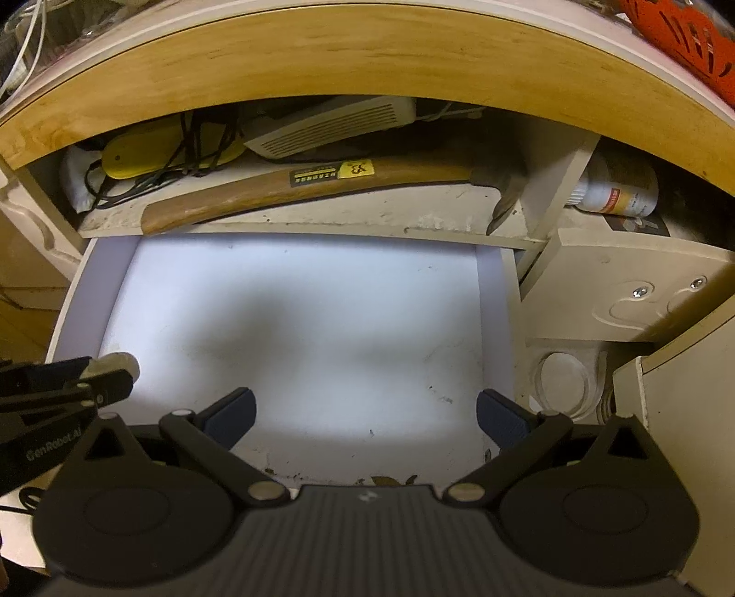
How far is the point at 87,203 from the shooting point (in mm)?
271

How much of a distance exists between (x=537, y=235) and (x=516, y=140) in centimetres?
9.2

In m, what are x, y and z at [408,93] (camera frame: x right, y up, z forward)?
(0.021, 0.102, 0.138)

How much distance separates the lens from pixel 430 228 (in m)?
0.252

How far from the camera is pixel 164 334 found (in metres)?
0.311

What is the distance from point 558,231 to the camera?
0.208 m

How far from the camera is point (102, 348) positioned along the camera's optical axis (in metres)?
0.302

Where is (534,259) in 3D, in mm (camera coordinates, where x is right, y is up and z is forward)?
(146, 42, 267)

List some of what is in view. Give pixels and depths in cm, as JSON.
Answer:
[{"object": "white bottle", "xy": [616, 191], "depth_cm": 22.0}, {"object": "drawer", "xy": [487, 294], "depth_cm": 29.6}]

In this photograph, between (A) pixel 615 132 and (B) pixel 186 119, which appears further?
(B) pixel 186 119

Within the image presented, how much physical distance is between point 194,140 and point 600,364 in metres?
0.542

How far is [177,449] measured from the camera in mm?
71

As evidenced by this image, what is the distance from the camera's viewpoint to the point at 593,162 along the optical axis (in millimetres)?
217

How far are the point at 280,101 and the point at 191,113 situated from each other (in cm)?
8.7

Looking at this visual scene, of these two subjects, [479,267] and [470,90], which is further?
[479,267]

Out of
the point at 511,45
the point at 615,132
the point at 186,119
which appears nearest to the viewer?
the point at 511,45

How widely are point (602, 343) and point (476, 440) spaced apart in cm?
28.2

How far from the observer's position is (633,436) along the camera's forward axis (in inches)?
2.52
